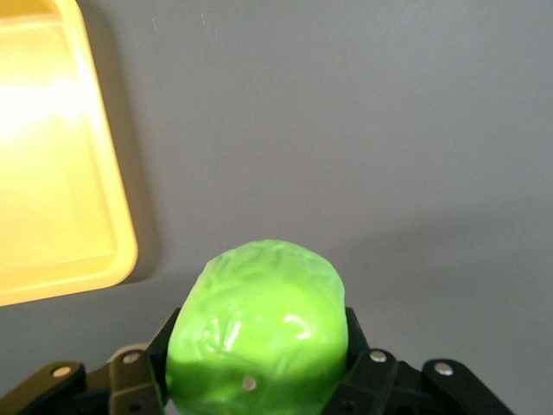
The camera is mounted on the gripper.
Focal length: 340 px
Estimate how far from the lens the tray is. Measure in cm. Round it. Spell it out. Answer: thirty-one centimetres
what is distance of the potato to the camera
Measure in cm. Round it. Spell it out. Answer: not in this picture
What's the range from the camera to pixel <130, 300>? Measure in cm. Round it. Spell it out. Answer: thirty-four centimetres
